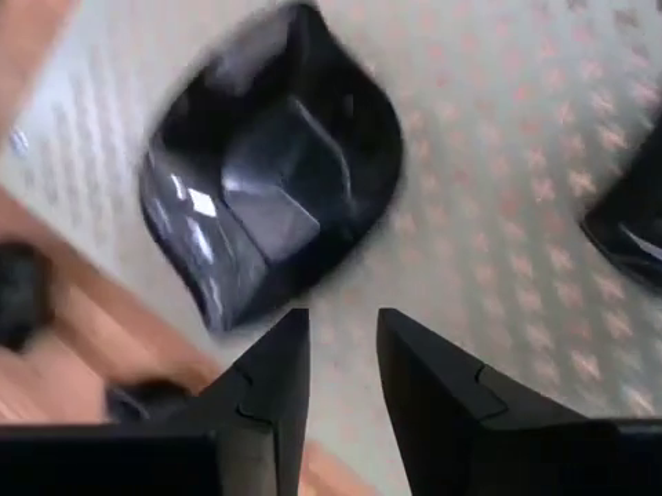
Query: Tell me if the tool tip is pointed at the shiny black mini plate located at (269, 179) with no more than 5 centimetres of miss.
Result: Yes.
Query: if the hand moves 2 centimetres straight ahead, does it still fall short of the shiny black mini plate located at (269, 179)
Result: Yes.
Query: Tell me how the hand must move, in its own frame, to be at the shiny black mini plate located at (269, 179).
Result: 2.1 centimetres to the left, 2.6 centimetres up, 4.6 centimetres forward.
